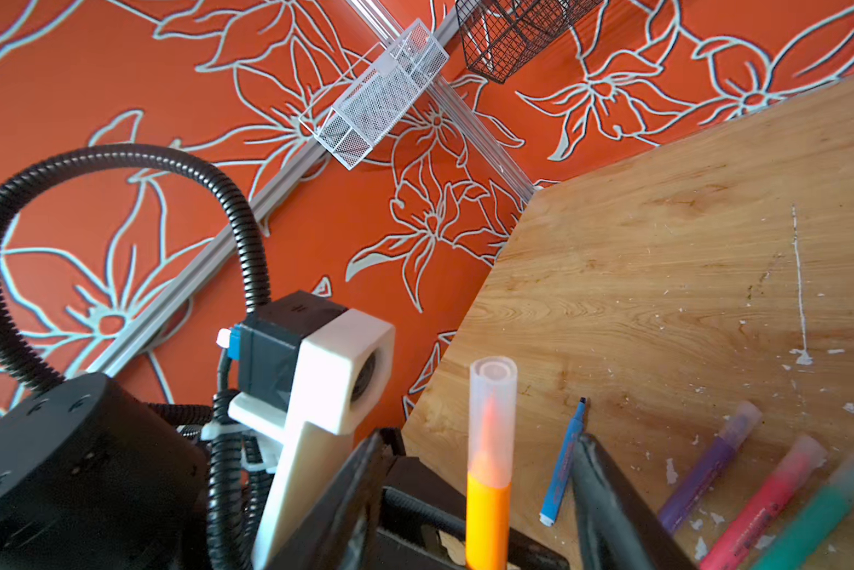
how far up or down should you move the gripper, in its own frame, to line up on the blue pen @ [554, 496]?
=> 11.5 in down
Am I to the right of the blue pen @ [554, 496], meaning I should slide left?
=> No
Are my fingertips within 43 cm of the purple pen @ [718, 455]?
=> Yes
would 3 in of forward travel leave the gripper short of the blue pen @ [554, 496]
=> Yes
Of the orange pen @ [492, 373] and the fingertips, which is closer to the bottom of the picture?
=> The fingertips
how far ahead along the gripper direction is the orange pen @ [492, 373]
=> 0.9 in
